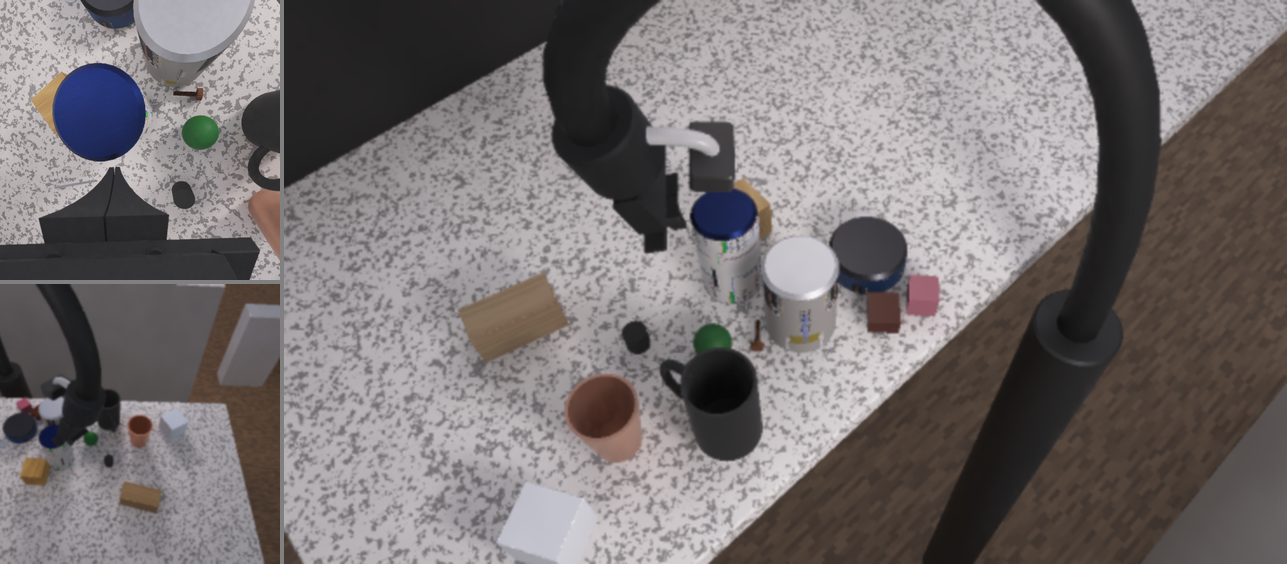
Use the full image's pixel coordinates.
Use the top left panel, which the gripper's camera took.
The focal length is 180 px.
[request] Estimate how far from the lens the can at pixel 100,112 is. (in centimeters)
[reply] about 11.3 cm
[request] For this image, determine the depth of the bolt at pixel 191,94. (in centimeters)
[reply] about 21.3 cm
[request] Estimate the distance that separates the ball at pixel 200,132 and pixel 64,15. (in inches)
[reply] about 8.9 in
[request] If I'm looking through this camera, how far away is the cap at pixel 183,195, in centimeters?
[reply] about 21.4 cm
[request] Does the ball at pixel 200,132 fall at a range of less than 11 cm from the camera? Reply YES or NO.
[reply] NO
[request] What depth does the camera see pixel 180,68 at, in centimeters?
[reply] about 13.4 cm
